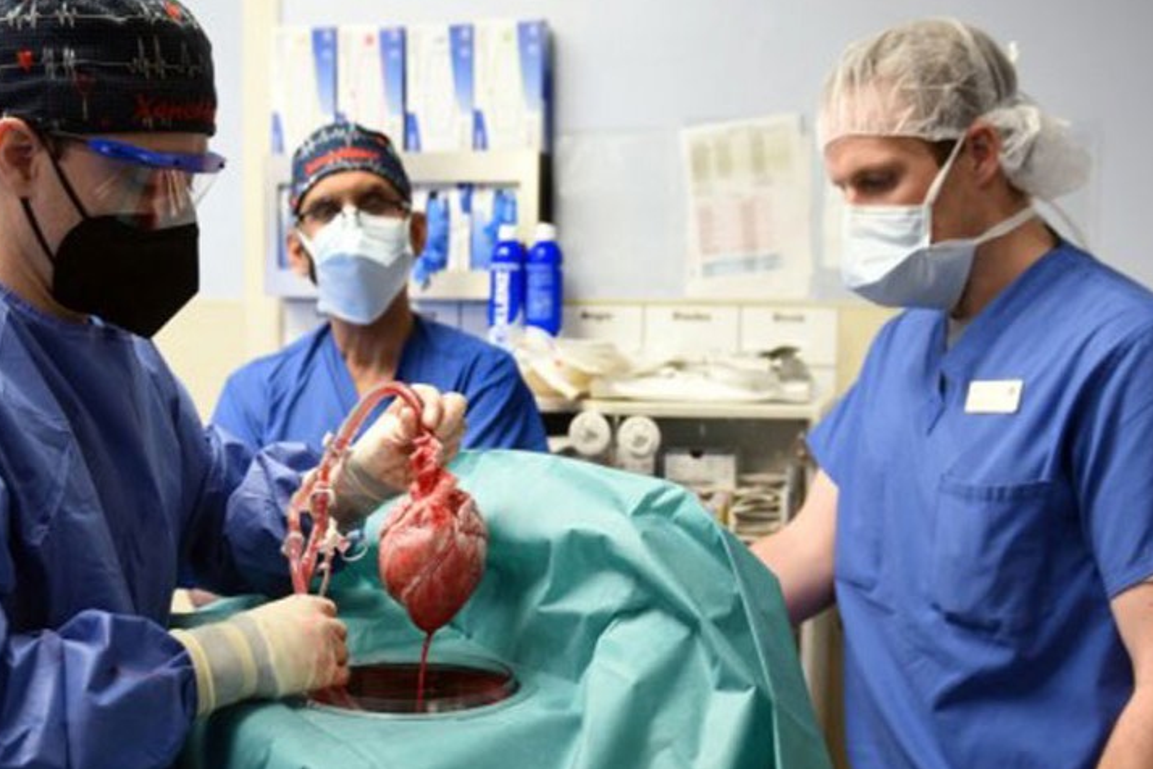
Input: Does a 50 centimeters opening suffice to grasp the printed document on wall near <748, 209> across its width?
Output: Yep.
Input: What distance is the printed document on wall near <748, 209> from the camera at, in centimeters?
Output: Approx. 372.1 centimeters.
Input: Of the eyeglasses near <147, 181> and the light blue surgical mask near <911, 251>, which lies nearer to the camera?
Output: The eyeglasses.
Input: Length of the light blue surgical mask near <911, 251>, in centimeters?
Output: Approx. 21.9 centimeters.
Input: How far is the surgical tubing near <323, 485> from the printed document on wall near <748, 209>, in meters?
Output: Approx. 1.786 meters.
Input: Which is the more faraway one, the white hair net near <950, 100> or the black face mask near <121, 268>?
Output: The white hair net.
